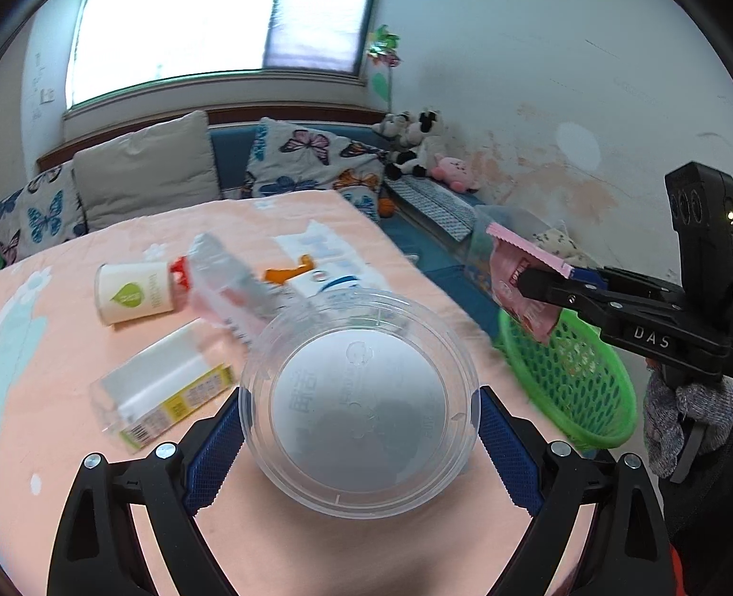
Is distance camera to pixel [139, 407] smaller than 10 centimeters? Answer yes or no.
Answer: No.
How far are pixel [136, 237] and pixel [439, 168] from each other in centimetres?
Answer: The distance is about 115.0 centimeters.
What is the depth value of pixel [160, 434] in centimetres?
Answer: I'd estimate 16.9 centimeters.
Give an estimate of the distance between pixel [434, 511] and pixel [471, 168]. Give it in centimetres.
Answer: approx 131.6 centimeters
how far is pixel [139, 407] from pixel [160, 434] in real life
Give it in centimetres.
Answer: Looks like 3.5 centimeters.
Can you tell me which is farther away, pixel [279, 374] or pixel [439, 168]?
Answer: That's pixel [439, 168].
